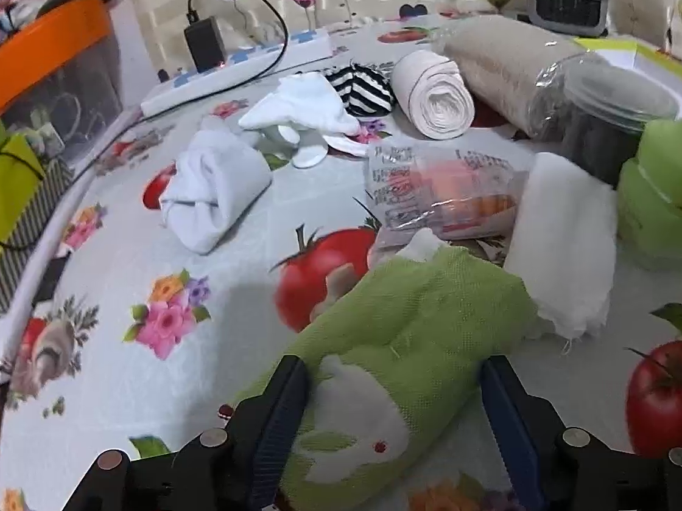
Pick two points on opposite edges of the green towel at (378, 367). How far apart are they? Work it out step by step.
True size ~ 5.6 cm
Edges: (324, 313), (442, 431)
Size in the image = sqrt((442 - 324)**2 + (431 - 313)**2) = 167 px
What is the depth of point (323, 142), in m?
0.23
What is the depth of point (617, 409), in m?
0.12
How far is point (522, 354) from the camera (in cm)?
14.0
